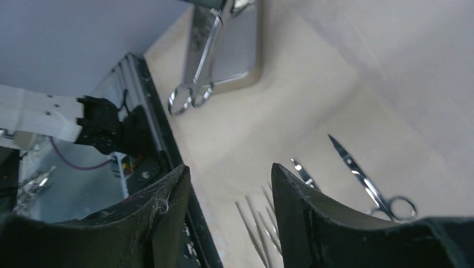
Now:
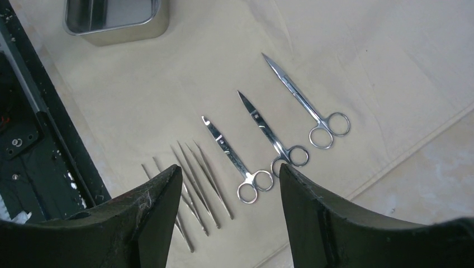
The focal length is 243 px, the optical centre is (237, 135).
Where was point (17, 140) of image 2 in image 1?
[145, 173]
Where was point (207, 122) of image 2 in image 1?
[297, 166]
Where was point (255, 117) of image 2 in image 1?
[347, 162]
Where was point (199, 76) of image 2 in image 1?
[290, 121]
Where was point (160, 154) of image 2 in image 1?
[252, 194]
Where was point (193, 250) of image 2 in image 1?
out of view
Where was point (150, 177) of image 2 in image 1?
[242, 215]
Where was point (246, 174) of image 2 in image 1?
hidden
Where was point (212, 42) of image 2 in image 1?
[302, 87]
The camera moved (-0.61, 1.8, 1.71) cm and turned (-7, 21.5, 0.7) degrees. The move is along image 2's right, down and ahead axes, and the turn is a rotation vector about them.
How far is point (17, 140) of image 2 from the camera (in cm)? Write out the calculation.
In image 1: (145, 173)
Lens distortion: small
Corrected for the turn = (145, 173) rotated by (7, -21.5, -0.7) degrees = (19, 151)
Disparity in y = 151 - 140 = 11 px
Pixels from centre = 151 - 135 = 16 px
Depth = (focal length * move down - pixels from centre * move ahead) / disparity = (243 * 1.8 - 16 * 1.71) / 11 = (437.4 - 27.36) / 11 = 410.04 / 11 = 37.3 cm
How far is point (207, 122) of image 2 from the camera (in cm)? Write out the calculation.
In image 1: (297, 166)
Lens distortion: small
Corrected for the turn = (297, 166) rotated by (7, -21.5, -0.7) degrees = (204, 135)
Disparity in y = 135 - 122 = 13 px
Pixels from centre = 135 - 135 = 0 px
Depth = (focal length * move down - pixels from centre * move ahead) / disparity = (243 * 1.8 - 0 * 1.71) / 13 = (437.4 - 0) / 13 = 437.4 / 13 = 33.6 cm
